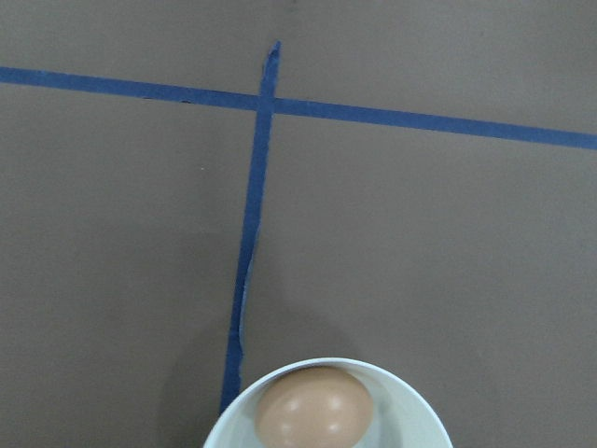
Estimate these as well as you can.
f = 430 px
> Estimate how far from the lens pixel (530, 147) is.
10.8 inches.
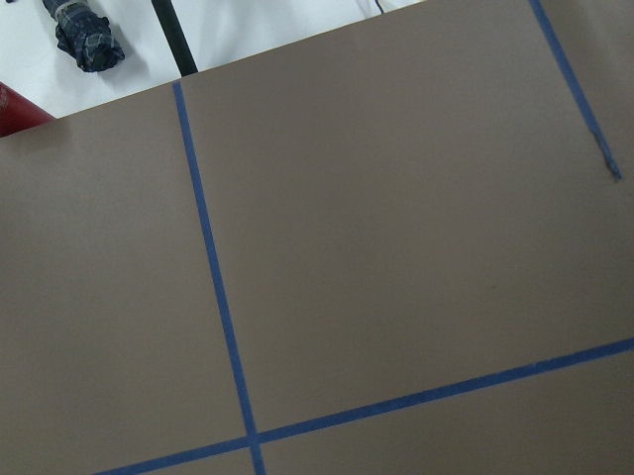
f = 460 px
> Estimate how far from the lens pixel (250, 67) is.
20.3 inches.
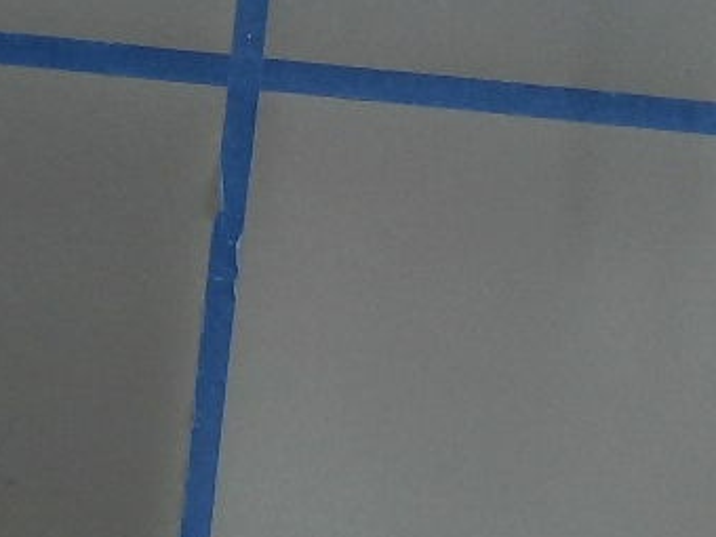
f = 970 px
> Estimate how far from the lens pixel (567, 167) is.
12.4 inches.
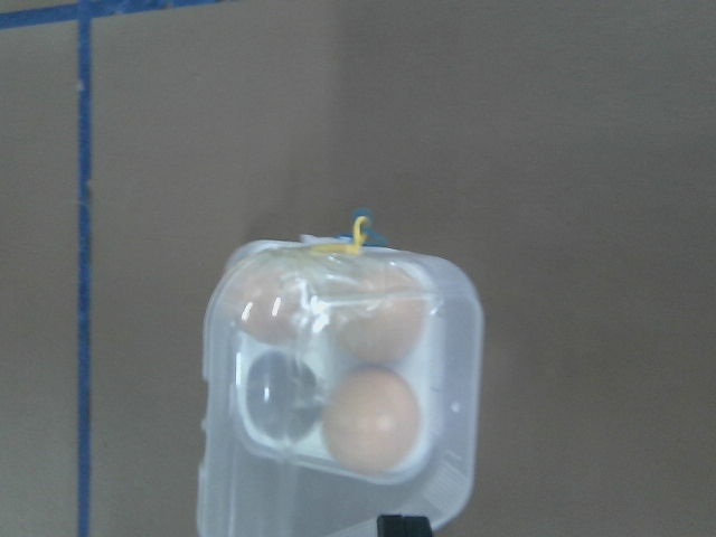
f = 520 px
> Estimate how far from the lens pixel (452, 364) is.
10.1 inches.
